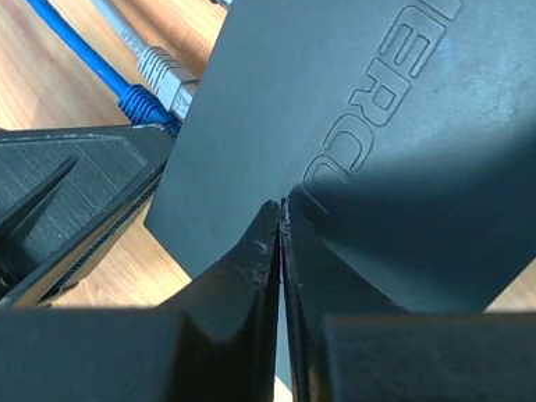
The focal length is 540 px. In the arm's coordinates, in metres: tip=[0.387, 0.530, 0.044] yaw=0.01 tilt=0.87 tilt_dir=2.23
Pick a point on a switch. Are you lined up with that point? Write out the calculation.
Switch: pixel (474, 56)
Going straight down, the gripper lands at: (286, 208)
Error right in the picture ≈ 0.049 m
Error up in the picture ≈ 0.044 m
Picture right, in the arm's axes = (cos(yaw), sin(yaw)) = (cos(0.01), sin(0.01)) = (1.000, 0.010)
Picture up, in the arm's axes = (-sin(yaw), cos(yaw)) = (-0.010, 1.000)
Move = error right · picture right + error up · picture up = 0.049 · (1.000, 0.010) + 0.044 · (-0.010, 1.000) = (0.049, 0.044) m
New position = tip + move = (0.387, 0.530) + (0.049, 0.044) = (0.436, 0.574) m
Length of the move = √(0.049² + 0.044²) = 0.066 m
Lined up (within 0.02 m)? 0.066 ≥ 0.02, so no
